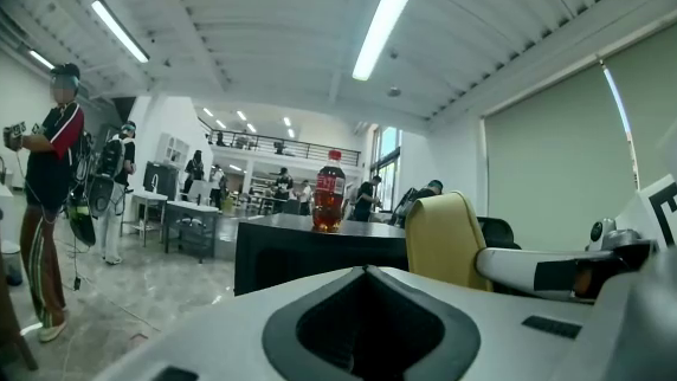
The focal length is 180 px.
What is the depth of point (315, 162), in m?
4.573
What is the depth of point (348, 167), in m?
4.784
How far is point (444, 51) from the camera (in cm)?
162.7
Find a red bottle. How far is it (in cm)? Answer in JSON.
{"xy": [327, 199], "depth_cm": 33.4}
